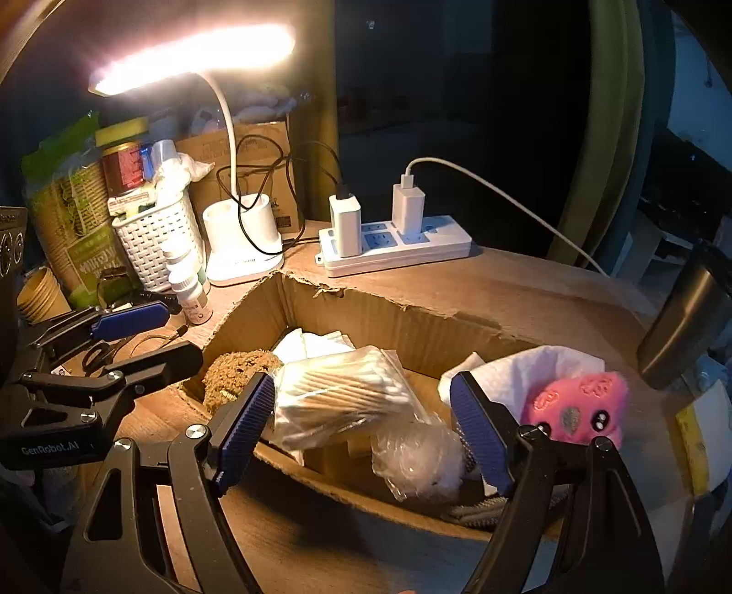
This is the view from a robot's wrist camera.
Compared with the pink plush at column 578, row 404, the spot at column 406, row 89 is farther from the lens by 15.7 in.
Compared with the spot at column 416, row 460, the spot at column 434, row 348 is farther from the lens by 2.9 in.
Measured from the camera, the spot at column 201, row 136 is 10.5 in away.
